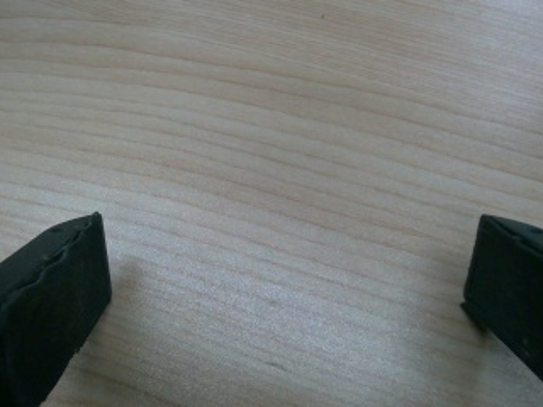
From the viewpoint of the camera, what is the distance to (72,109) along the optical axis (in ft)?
0.400

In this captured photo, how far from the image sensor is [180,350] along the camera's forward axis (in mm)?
90

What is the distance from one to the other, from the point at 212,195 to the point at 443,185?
6.9 cm

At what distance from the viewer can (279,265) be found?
0.329 feet

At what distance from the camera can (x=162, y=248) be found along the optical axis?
10.1 centimetres

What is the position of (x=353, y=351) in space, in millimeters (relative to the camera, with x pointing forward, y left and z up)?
(91, -20, -36)

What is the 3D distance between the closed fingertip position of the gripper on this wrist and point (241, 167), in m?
0.022

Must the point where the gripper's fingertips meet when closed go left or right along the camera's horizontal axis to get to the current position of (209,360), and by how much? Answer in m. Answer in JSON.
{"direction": "left", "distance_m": 0.019}

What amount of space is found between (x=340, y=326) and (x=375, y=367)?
0.012 m

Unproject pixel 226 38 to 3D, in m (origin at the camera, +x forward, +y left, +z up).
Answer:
(0.139, 0.017, 0.063)

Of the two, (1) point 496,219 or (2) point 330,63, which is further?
(2) point 330,63

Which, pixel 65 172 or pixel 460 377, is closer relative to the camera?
pixel 460 377

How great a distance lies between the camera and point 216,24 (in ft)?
0.466

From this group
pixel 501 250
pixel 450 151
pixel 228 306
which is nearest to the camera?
pixel 501 250

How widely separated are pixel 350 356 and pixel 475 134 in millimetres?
81

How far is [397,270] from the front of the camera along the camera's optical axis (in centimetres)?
10.1

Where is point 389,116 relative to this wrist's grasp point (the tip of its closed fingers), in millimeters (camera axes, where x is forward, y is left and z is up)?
(11, -35, 35)

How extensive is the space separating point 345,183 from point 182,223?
4.9cm

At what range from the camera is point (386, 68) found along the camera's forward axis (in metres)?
0.133

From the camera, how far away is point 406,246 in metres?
0.104

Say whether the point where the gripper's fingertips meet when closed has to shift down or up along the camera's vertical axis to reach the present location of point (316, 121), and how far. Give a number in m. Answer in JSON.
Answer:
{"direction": "up", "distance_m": 0.033}

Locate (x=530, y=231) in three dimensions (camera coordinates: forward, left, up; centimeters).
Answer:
(7.3, -5.0, -0.5)

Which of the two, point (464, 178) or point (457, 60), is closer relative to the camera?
point (464, 178)

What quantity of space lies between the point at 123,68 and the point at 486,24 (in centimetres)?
13.9

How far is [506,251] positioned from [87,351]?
0.097m

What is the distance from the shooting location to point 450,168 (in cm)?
11.5

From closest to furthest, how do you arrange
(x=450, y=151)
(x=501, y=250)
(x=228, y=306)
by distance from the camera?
(x=501, y=250)
(x=228, y=306)
(x=450, y=151)
